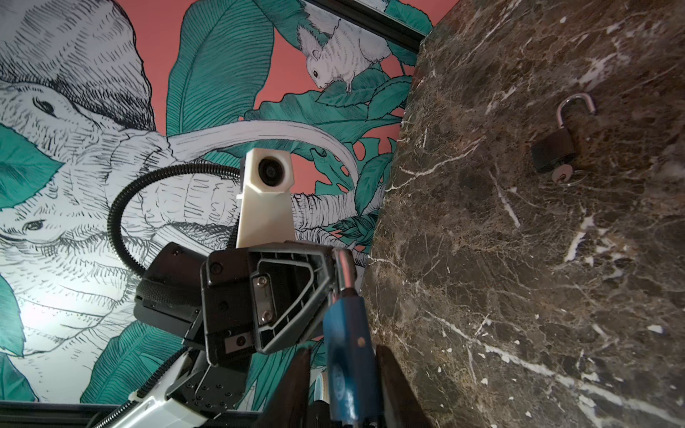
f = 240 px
**Question:** quick check: the padlock at (x=553, y=152) left or right of the tool tip
**Answer:** Right

**Question:** Camera frame question: should the TCP go up or down to point at the padlock at (x=553, y=152)?
**Answer:** Up

**Question:** What is the depth gap between the gripper fingertips and the padlock at (x=553, y=152), along the approach direction only, in millimetres? No need to be exact. Say it as you would aloud.
**Answer:** One hundred sixty-six millimetres

